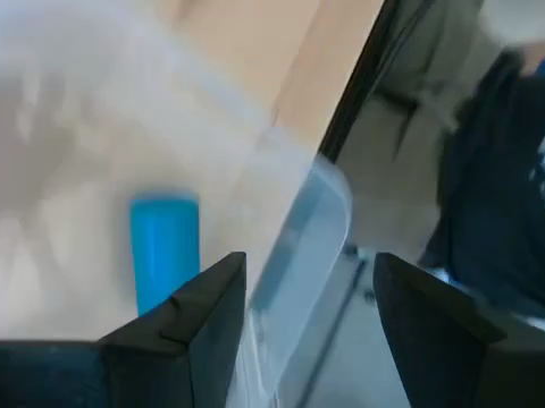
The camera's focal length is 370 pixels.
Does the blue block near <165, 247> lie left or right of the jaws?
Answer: Left
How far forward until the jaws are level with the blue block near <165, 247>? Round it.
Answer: 3 in
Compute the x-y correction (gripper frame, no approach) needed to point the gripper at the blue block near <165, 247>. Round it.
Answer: 3 in left, 1 in down
